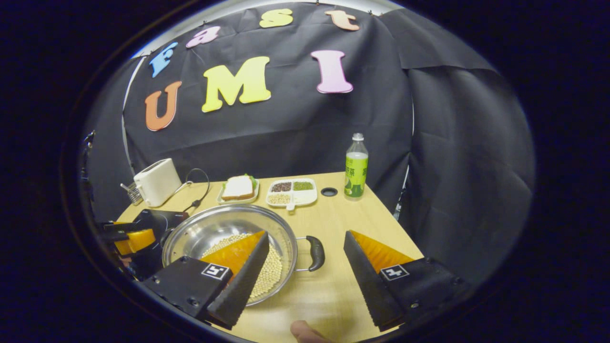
Q: Report the depth value at pixel (189, 190).
A. 0.796 metres
B. 0.561 metres
A: B. 0.561 metres
Q: how far is pixel (196, 138) from pixel (397, 75) in real life
A. 0.317 metres
B. 2.176 metres
C. 1.145 metres
D. 0.603 metres
A: C. 1.145 metres
Q: Please compare pixel (386, 227) and pixel (390, 245) and say which is nearer to the camera.
A. pixel (390, 245)
B. pixel (386, 227)
A: A. pixel (390, 245)
Q: Depth reading at pixel (196, 138)?
A. 0.640 metres
B. 1.119 metres
C. 0.366 metres
D. 0.209 metres
A: A. 0.640 metres
Q: How far from pixel (386, 227) is pixel (390, 245)?
A. 0.123 metres
B. 0.243 metres
C. 0.062 metres
A: C. 0.062 metres
